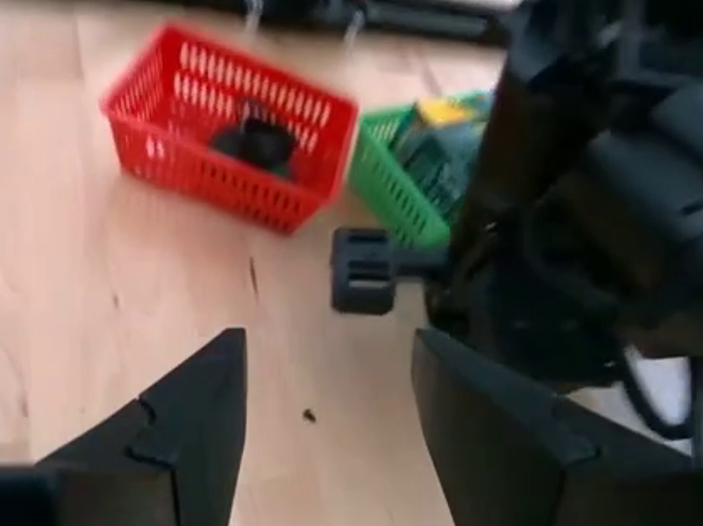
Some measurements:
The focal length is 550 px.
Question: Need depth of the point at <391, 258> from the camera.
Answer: about 12.5 inches

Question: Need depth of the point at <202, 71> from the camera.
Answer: about 15.2 inches

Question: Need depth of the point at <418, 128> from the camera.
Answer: about 15.8 inches

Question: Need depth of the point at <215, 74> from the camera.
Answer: about 15.3 inches

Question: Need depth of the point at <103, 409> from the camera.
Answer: about 10.7 inches

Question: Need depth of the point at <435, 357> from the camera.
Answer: about 3.7 inches

